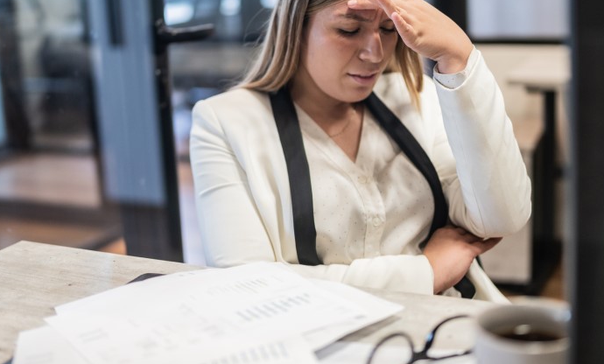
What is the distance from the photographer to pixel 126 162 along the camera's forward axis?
320 centimetres

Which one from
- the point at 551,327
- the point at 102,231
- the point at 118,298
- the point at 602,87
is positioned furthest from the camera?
the point at 102,231

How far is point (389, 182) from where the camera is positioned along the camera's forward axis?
4.71 ft

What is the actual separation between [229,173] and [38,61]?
2240mm

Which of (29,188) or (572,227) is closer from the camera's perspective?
(572,227)

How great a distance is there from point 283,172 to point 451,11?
2.40 m

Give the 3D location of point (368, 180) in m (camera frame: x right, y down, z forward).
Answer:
(0.12, 0.00, 1.43)

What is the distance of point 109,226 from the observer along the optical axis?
11.3ft

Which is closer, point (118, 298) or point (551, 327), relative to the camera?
point (551, 327)

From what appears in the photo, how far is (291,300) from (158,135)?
7.06ft

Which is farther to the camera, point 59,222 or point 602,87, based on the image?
point 59,222

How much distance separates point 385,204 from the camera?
142 centimetres

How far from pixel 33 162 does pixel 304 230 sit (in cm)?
266

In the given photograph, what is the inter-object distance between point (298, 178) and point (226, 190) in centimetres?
12

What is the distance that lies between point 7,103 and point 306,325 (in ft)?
8.50

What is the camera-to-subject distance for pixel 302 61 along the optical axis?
148cm

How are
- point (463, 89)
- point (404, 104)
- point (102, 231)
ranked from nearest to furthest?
point (463, 89) < point (404, 104) < point (102, 231)

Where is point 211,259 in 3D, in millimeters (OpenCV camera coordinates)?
(-148, 127, 1318)

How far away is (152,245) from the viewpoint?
313 centimetres

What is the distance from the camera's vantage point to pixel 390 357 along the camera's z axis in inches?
34.7

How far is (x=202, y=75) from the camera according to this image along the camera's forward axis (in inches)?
145

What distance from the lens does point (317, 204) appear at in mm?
1385

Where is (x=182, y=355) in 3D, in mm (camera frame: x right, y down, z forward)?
(-123, 178, 830)
